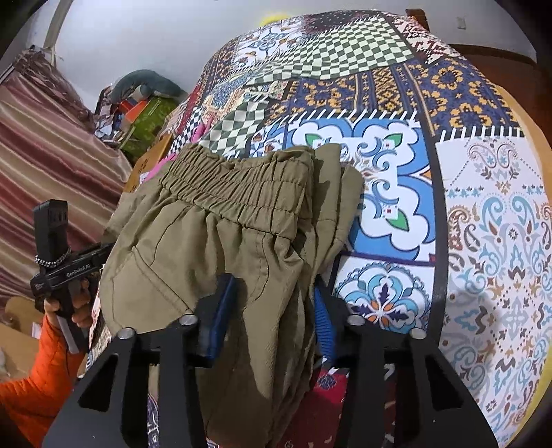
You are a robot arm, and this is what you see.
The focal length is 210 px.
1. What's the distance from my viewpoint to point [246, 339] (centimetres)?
10.2 cm.
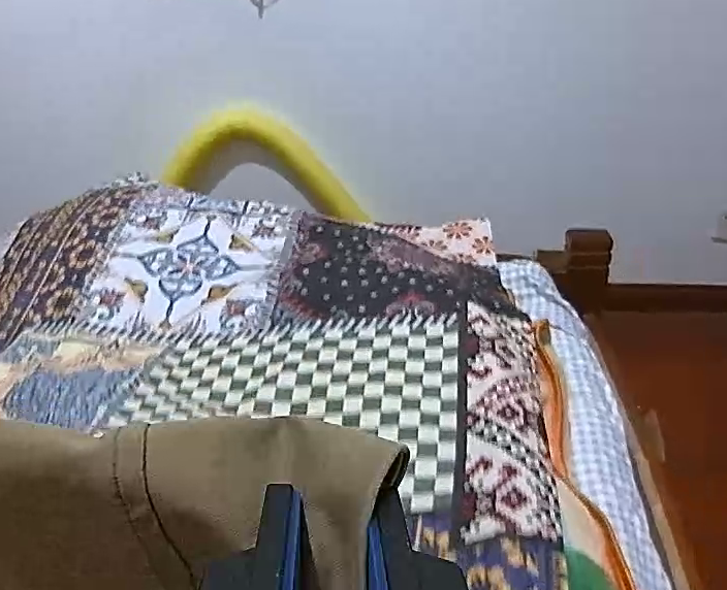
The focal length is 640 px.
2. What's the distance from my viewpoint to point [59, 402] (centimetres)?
47.0 cm.
